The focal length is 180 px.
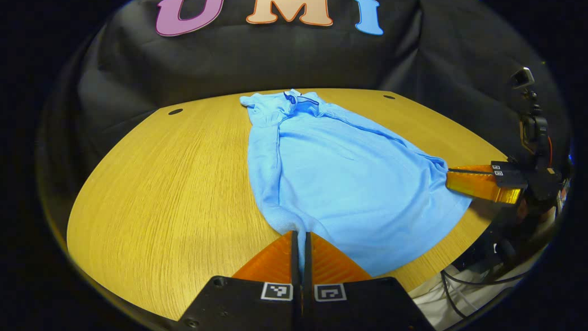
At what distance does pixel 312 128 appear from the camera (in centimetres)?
32.3

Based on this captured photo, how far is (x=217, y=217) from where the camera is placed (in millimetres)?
173

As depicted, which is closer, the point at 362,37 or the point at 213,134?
the point at 213,134

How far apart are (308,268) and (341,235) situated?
0.07 m

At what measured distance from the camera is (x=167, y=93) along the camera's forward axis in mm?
520

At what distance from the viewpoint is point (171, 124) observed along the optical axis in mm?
400

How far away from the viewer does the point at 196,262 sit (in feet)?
0.41

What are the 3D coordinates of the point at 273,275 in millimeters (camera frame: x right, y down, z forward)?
(-13, 70, 84)

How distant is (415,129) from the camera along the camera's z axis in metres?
0.36

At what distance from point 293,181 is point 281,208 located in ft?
0.17

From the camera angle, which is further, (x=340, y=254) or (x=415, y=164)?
(x=415, y=164)

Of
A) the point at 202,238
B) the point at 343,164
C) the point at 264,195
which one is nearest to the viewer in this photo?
the point at 202,238

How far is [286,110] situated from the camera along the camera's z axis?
37.5 cm

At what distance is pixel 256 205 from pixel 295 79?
0.62 metres

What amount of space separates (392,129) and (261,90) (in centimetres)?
50.0

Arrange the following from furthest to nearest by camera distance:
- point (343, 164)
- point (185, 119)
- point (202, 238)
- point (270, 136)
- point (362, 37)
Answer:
1. point (362, 37)
2. point (185, 119)
3. point (270, 136)
4. point (343, 164)
5. point (202, 238)

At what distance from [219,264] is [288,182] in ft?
0.43

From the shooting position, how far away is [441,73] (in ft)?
1.66

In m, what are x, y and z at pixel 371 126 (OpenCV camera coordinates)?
(0.151, -0.086, 0.324)

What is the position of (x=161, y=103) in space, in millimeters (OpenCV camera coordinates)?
(-538, -276, 536)

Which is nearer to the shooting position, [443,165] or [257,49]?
[443,165]

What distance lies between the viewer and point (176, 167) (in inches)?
9.58
